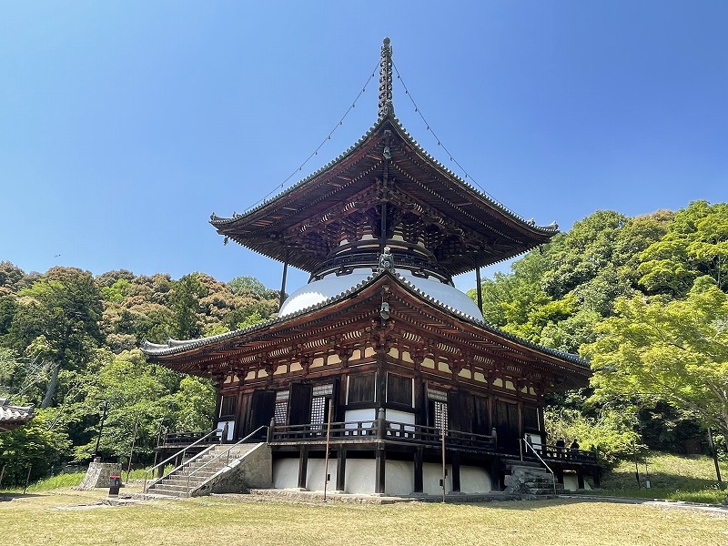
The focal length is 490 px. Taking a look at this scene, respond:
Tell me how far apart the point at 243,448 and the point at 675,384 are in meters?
13.5

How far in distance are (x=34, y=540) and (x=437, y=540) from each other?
5762mm

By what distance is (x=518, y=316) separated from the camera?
150 feet

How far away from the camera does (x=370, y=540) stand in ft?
23.9

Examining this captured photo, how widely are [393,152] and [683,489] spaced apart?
18.3 meters

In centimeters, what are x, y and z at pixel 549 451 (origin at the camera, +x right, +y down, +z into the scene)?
(708, 683, 1875)

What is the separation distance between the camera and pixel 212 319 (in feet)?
237

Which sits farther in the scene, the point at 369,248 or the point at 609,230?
the point at 609,230

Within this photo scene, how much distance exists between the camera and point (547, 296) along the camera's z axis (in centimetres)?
4944

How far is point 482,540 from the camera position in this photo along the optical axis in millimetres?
7520

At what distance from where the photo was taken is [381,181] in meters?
17.8

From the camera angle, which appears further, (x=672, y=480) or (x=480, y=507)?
(x=672, y=480)

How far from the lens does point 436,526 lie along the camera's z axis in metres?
8.77

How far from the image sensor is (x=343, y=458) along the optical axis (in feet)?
46.4

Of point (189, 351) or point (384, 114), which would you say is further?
point (189, 351)

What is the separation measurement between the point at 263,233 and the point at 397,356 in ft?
31.7

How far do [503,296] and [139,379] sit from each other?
120 feet

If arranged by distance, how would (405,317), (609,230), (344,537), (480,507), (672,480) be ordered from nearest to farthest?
1. (344,537)
2. (480,507)
3. (405,317)
4. (672,480)
5. (609,230)

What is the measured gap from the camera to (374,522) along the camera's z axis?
8984mm

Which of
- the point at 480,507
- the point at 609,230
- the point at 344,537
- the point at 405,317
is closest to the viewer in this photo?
the point at 344,537

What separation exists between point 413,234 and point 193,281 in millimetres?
59316

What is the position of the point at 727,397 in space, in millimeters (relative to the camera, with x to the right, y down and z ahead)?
(10116, 3457, 13656)

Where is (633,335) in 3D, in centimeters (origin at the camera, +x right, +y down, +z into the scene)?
(845, 195, 1538)
